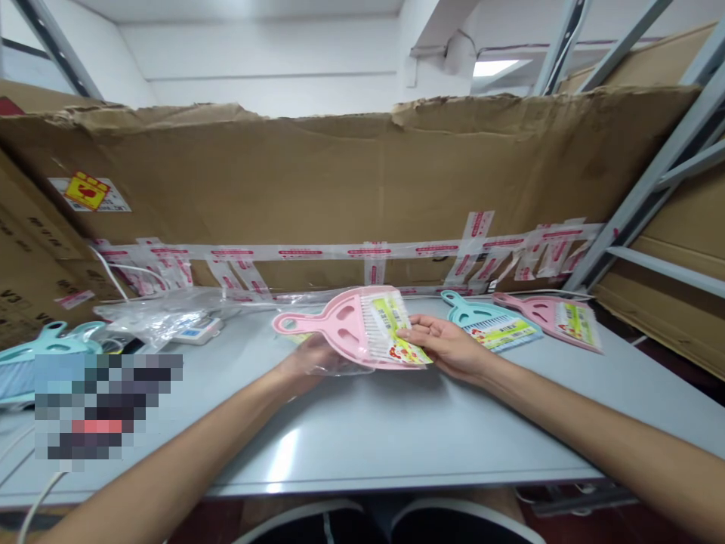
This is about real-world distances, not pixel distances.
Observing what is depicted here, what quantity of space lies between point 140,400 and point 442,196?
67.7 centimetres

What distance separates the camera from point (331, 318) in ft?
1.119

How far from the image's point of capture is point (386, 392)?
0.361 m

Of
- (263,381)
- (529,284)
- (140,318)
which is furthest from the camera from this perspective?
(529,284)

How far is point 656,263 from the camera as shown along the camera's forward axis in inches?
16.19

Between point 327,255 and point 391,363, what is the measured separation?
0.278 meters

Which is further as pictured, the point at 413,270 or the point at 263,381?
the point at 413,270

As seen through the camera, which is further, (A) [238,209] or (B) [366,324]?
(A) [238,209]

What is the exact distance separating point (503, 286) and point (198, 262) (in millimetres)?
701

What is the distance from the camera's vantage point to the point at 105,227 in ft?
1.468

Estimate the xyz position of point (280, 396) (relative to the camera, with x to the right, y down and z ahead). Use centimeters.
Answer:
(-10.4, 20.8, 30.1)

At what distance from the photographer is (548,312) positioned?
20.10 inches

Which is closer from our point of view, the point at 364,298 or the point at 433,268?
the point at 364,298

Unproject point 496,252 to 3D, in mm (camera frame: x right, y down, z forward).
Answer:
(271, -53, 487)

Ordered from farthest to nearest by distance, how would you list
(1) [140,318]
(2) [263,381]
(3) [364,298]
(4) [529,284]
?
(4) [529,284] → (1) [140,318] → (3) [364,298] → (2) [263,381]

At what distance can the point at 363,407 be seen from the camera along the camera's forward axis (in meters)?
0.336

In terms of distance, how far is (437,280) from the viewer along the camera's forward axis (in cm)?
57.3

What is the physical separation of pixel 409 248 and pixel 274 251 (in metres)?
0.261

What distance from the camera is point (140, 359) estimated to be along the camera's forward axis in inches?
15.60

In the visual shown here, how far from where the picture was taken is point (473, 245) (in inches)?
18.70

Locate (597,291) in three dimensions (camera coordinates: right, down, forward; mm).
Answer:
(543, 59, 557)

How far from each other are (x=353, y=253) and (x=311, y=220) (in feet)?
0.366

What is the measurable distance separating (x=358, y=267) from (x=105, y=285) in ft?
1.867
